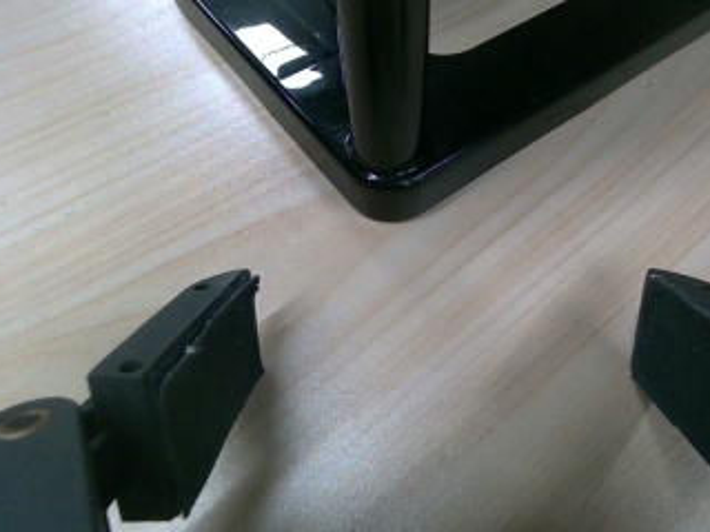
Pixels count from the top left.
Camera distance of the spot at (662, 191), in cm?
11.8 centimetres
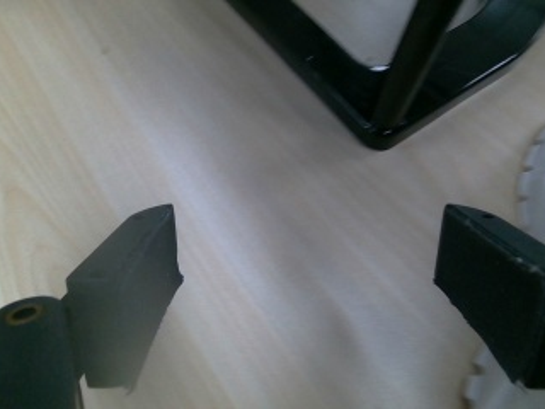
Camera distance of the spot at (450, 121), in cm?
20.5 centimetres
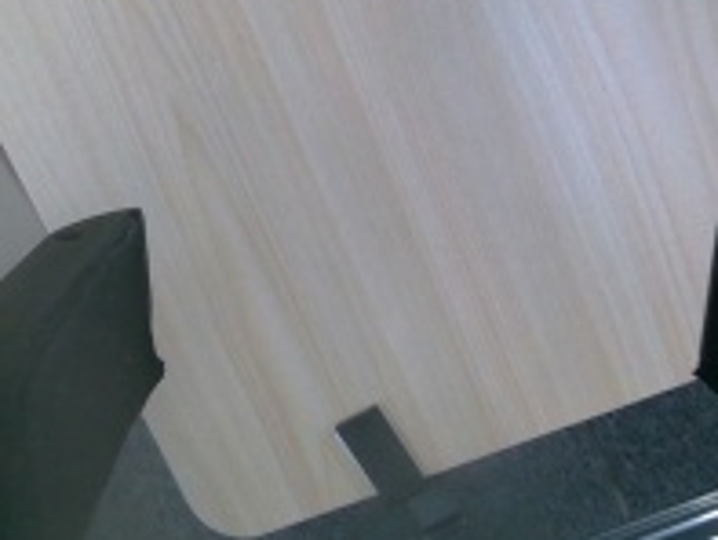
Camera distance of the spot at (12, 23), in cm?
29.1 centimetres
